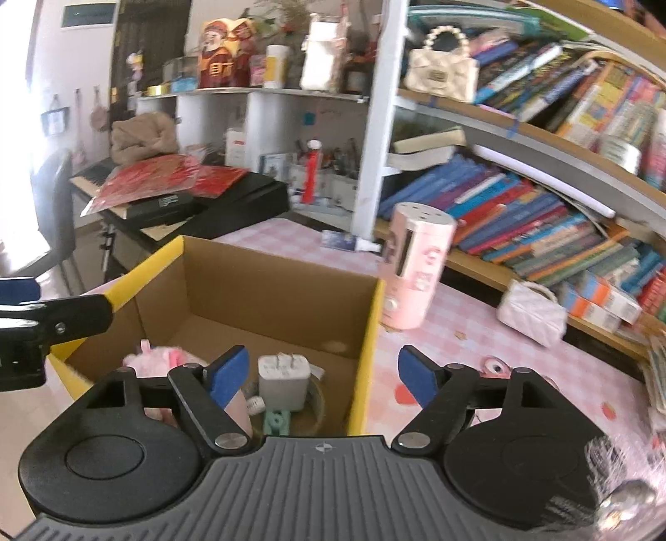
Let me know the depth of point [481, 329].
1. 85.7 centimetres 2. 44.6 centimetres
2
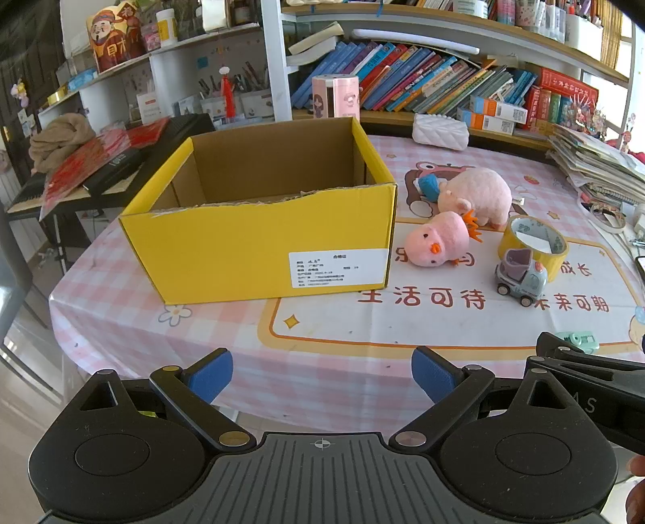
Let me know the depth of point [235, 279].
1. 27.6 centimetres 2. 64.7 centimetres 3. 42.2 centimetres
1
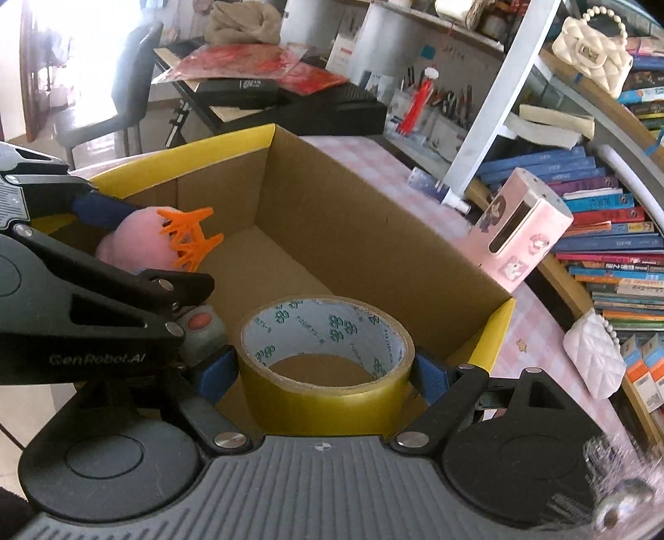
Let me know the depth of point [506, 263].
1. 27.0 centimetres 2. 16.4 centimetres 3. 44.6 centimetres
1
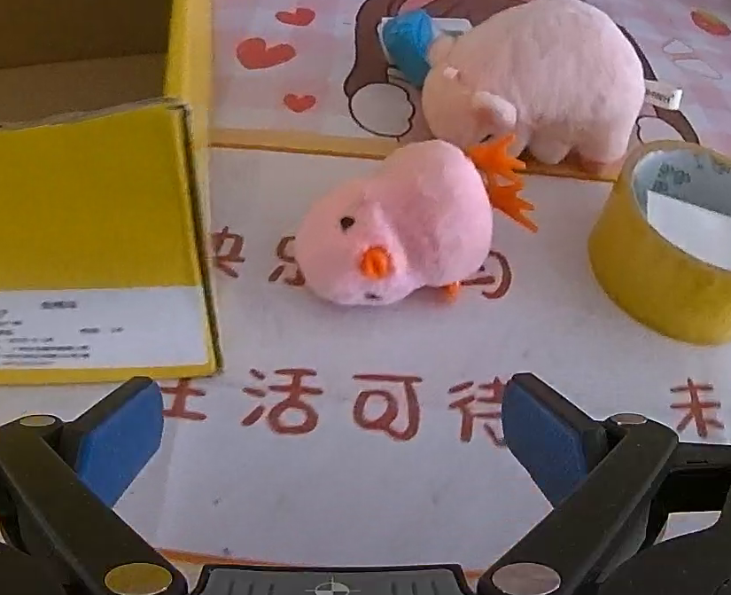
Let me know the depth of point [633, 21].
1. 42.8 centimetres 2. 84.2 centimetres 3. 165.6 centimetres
1
